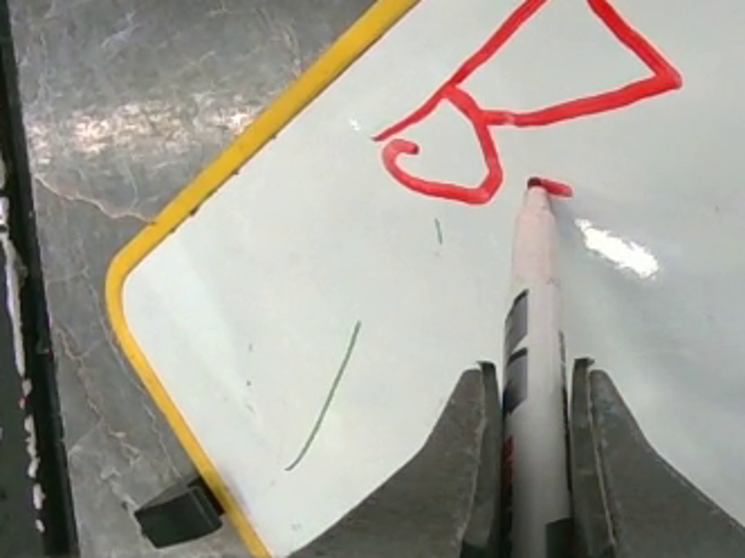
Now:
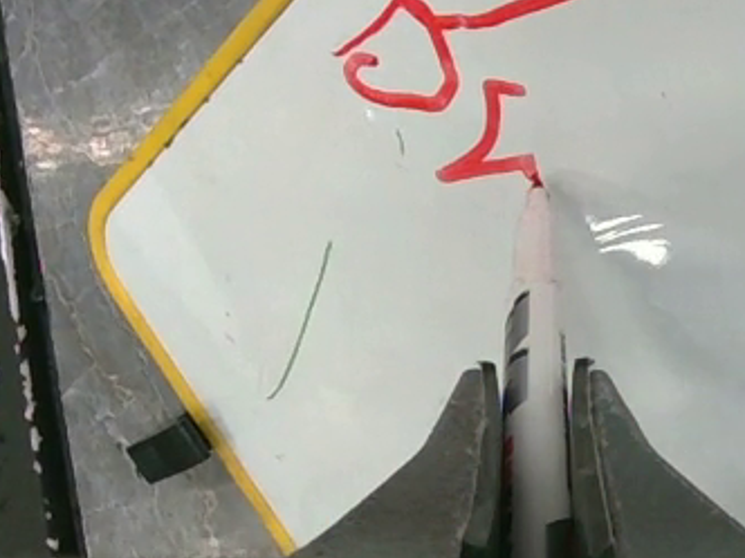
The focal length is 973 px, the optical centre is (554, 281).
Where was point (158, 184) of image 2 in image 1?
[181, 249]
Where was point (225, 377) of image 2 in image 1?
[242, 445]
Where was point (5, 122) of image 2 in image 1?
[15, 170]
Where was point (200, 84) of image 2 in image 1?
[228, 155]
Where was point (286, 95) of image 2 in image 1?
[318, 174]
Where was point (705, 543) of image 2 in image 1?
on the gripper
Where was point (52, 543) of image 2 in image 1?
out of view
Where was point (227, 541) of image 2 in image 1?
out of view
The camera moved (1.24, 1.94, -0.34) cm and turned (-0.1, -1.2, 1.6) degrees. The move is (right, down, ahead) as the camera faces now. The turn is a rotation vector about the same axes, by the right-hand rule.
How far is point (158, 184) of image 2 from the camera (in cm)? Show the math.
Same point in image 1: (181, 249)
Lens distortion: small
Without the rotation = (181, 249) rotated by (0.1, 1.2, -1.6) degrees = (203, 258)
Shift in y = 258 - 184 = 74 px
Pixels from centre = 258 - 281 = -23 px
Depth = (focal length * move down - pixels from centre * move ahead) / shift = (973 * 1.94 - (-23) * (-0.34)) / 74 = (1887.62 - 7.82) / 74 = 1879.8 / 74 = 25.4 cm
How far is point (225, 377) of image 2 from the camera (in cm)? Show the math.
Same point in image 1: (242, 445)
Lens distortion: small
Without the rotation = (242, 445) rotated by (0.1, 1.2, -1.6) degrees = (269, 451)
Shift in y = 451 - 377 = 74 px
Pixels from centre = 451 - 281 = 170 px
Depth = (focal length * move down - pixels from centre * move ahead) / shift = (973 * 1.94 - 170 * (-0.34)) / 74 = (1887.62 - (-57.8)) / 74 = 1945.42 / 74 = 26.3 cm
